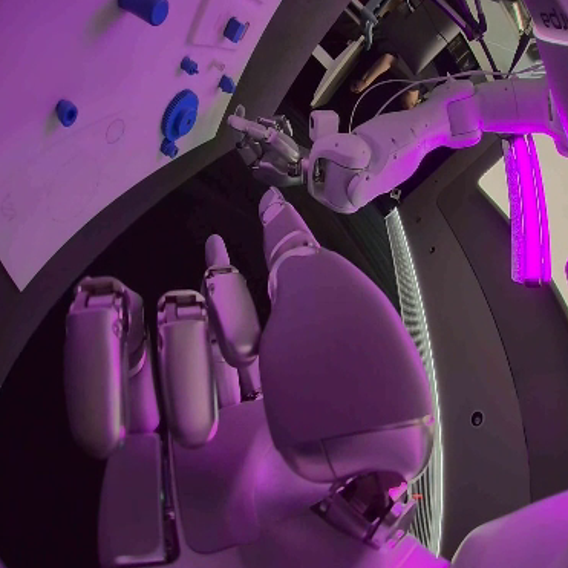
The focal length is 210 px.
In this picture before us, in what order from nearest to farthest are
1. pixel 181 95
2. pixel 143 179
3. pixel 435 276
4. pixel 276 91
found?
pixel 181 95 → pixel 143 179 → pixel 276 91 → pixel 435 276

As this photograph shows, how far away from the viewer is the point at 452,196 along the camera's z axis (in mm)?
1889

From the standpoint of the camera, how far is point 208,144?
408 millimetres

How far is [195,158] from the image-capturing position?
39.3 centimetres

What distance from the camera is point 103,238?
0.801ft

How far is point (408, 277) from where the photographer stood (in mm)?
2063

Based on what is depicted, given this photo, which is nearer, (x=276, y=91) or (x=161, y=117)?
(x=161, y=117)

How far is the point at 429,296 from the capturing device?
1.711 m

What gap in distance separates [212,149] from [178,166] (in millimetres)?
126

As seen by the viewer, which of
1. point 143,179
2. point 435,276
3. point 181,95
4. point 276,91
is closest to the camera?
point 181,95

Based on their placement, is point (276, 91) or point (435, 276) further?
point (435, 276)

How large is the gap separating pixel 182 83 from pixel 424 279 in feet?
7.484

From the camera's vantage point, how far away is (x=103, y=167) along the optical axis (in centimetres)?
15.7

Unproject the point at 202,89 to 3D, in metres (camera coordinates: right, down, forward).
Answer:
(-0.116, -0.228, 0.235)

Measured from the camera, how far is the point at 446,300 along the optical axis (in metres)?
1.522

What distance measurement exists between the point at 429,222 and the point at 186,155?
264.0 centimetres

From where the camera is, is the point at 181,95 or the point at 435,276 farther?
the point at 435,276

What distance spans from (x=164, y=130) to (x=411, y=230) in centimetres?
281.6

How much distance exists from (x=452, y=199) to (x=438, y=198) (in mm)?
234

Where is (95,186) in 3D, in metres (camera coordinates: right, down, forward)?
(-0.209, -0.087, 0.161)

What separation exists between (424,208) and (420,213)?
81mm

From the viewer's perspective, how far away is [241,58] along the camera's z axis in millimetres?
254

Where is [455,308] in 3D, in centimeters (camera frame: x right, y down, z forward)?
(145.2, 17.2, 140.6)
